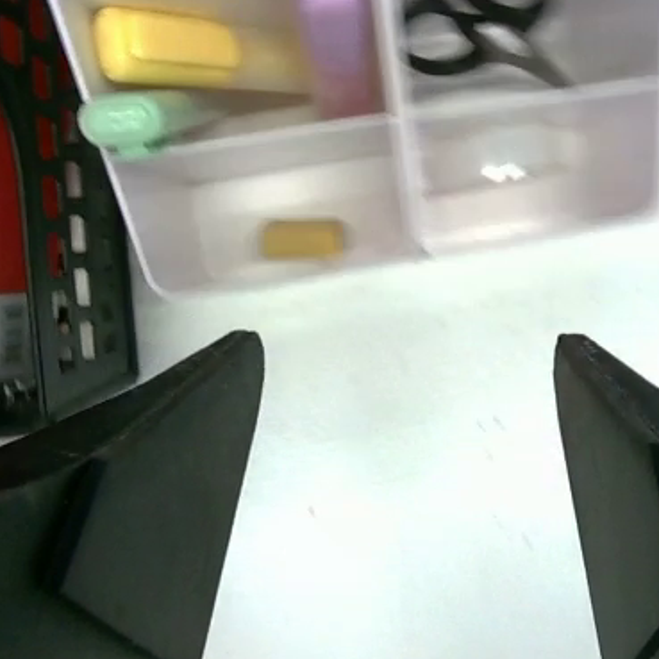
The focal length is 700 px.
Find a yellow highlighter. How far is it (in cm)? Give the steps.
Position in the image: (145, 47)
Edge pixels: (199, 86), (203, 20)
Apparent span = √((203 − 199)² + (86 − 20)²) = 66 px
Actual span ≈ 2.2 cm
Distance from the camera = focal length × actual span / apparent span = 700 × 2.2 / 66 = 23.3 cm
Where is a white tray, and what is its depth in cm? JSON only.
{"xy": [486, 158], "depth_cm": 31.6}
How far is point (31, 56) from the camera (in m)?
0.230
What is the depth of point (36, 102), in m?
0.233
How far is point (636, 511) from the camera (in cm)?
8.9
